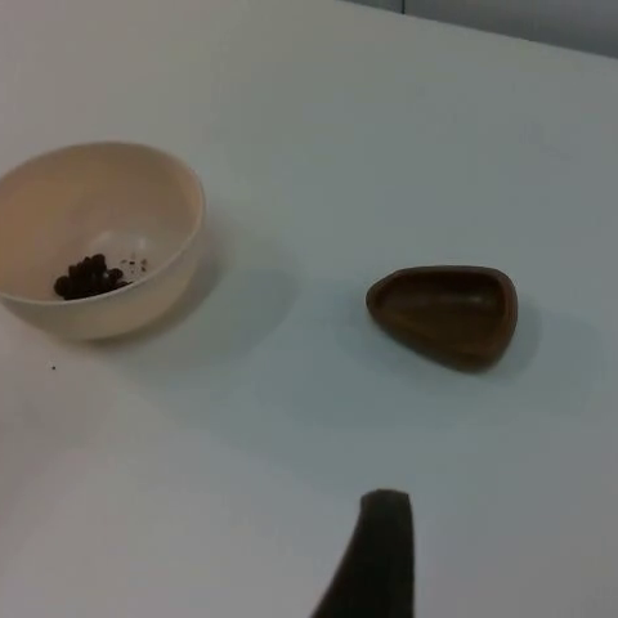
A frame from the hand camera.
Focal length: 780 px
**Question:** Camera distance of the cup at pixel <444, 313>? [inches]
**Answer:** 19.6 inches

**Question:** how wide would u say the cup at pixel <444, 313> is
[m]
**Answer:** 0.088 meters

